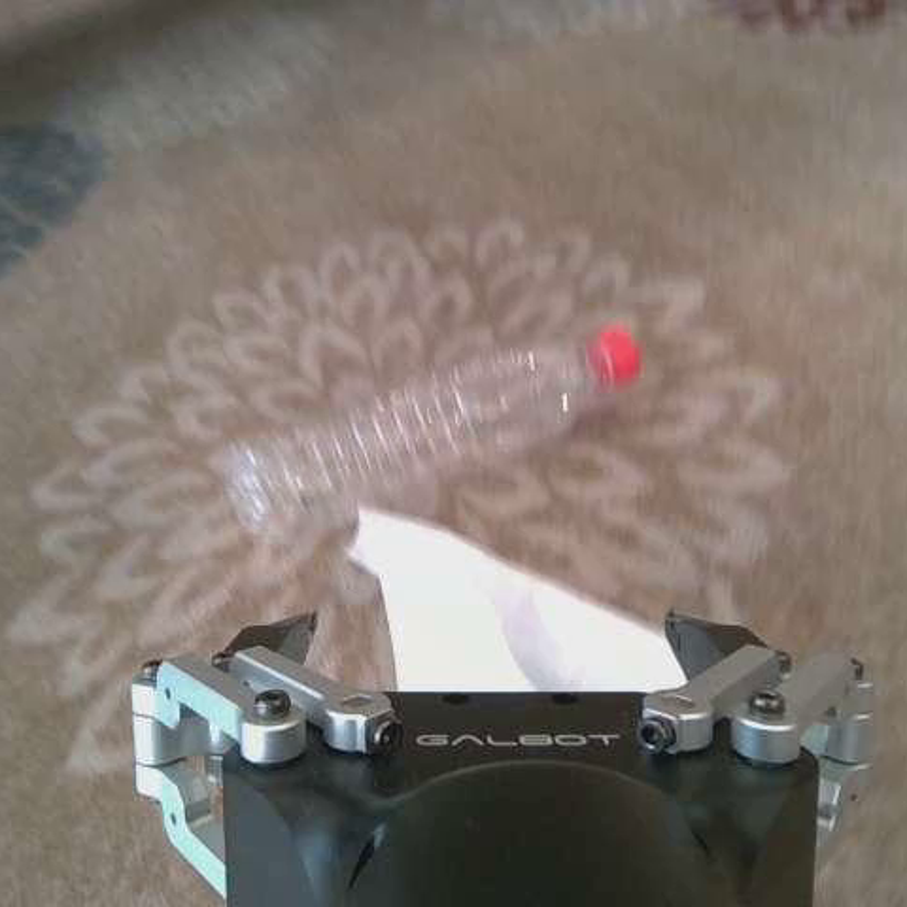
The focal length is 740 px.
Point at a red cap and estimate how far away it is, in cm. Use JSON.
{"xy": [613, 354], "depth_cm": 40.8}
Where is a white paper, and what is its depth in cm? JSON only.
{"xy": [479, 624], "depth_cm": 34.3}
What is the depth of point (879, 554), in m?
0.350
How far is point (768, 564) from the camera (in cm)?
35.8
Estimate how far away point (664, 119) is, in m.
0.629
